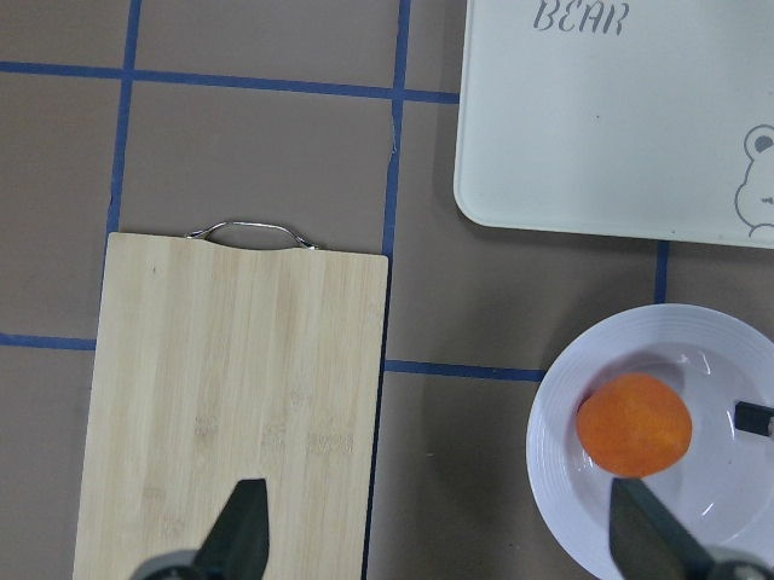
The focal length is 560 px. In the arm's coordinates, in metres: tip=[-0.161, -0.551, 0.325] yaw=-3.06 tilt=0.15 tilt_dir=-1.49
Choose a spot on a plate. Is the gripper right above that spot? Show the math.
Plate: at (703, 351)
Where the gripper would land: (405, 373)
Offset right in the picture ~ 0.245 m
Offset up in the picture ~ 0.019 m
Picture right, in the arm's axes = (cos(yaw), sin(yaw)) = (cos(-3.06), sin(-3.06)) = (-0.997, -0.082)
Picture up, in the arm's axes = (-sin(yaw), cos(yaw)) = (0.082, -0.997)
Move = offset right * picture right + offset up * picture up = 0.245 * (-0.997, -0.082) + 0.019 * (0.082, -0.997) = (-0.243, -0.039) m
Target = tip + move = (-0.161, -0.551) + (-0.243, -0.039) = (-0.404, -0.590) m
Length of the move = sqrt((-0.243)**2 + (-0.039)**2) = 0.246 m
Lined up (within 0.02 m)? 0.246 >= 0.02, so no
